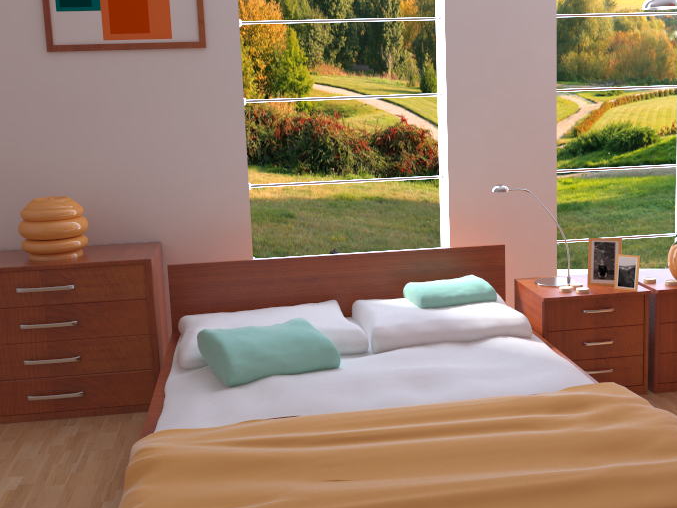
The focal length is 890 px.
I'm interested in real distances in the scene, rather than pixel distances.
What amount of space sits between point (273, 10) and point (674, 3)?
9.66 ft

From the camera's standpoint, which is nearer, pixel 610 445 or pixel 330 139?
pixel 610 445

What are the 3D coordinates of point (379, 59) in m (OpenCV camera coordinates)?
(0.28, -1.30, 5.92)

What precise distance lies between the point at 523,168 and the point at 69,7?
207 centimetres

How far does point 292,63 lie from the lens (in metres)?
5.86

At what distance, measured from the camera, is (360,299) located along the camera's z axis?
12.4ft

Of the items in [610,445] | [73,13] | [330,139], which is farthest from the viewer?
[330,139]

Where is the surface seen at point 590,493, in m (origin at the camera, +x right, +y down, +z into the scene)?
(0.57, 0.54, 1.99)

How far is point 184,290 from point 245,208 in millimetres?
471

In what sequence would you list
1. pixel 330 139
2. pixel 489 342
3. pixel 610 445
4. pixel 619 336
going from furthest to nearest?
pixel 330 139 → pixel 619 336 → pixel 489 342 → pixel 610 445

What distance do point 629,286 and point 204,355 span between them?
5.44 feet

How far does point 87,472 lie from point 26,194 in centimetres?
133

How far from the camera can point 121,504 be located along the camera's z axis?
6.96 feet

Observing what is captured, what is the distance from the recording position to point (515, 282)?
3.73 meters

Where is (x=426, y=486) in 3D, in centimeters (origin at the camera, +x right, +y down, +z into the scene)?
(20, 53, 203)

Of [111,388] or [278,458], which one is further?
[111,388]

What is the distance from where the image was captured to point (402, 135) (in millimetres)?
6016

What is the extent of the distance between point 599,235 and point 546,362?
332cm

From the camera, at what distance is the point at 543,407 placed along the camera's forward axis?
8.08 ft

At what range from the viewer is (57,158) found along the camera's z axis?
12.4ft

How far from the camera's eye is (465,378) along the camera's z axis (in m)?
2.86

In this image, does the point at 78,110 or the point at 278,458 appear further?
the point at 78,110

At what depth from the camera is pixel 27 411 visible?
11.7 ft
